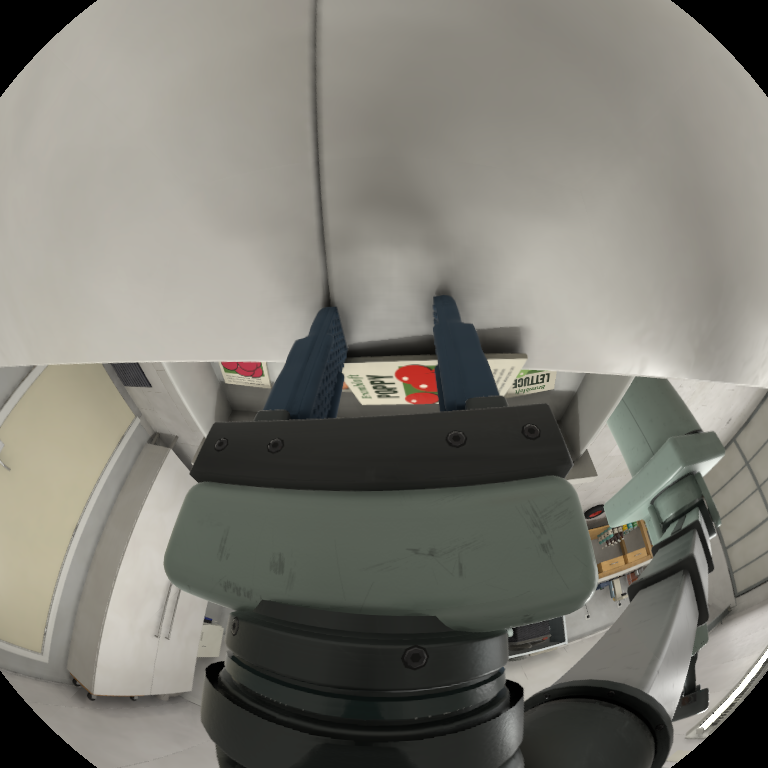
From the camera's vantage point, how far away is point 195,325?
154mm

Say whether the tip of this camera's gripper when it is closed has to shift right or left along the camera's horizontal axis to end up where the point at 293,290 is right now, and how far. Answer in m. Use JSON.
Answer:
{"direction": "left", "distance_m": 0.049}

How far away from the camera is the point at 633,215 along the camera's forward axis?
92mm

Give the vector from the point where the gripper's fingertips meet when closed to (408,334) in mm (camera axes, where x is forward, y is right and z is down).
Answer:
(5, 11, 5)

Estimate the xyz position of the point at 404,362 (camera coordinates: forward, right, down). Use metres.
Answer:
(0.155, 0.011, -0.012)

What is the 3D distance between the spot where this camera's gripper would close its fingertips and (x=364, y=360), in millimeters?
24

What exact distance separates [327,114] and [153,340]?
0.605 ft

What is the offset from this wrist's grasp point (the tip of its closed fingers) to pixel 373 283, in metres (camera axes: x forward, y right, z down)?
(-0.014, -0.007, -0.017)

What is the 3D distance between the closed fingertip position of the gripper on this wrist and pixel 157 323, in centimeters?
15.8

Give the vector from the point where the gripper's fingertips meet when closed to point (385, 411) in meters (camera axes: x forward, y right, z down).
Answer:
(0.248, 0.000, 0.070)

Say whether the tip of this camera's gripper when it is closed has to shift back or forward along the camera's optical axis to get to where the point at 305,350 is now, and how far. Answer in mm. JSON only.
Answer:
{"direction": "back", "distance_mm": 36}

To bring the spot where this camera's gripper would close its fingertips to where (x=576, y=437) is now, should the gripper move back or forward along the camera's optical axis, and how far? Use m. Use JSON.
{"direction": "forward", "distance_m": 0.197}

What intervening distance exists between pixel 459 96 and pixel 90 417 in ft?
7.67

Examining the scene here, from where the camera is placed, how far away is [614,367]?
0.16 metres

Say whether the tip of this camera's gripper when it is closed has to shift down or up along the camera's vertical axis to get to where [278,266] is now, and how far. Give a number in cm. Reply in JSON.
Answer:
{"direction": "up", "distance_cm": 2.7}

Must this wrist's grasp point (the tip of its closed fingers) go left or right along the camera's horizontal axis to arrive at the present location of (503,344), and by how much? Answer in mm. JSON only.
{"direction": "right", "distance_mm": 67}

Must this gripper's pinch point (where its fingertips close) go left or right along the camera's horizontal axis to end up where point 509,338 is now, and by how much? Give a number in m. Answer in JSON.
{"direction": "right", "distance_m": 0.069}

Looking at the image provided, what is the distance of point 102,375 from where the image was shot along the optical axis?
1.33 meters

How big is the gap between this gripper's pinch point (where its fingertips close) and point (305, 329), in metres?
0.05

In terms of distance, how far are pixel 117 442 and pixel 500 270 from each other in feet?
8.14
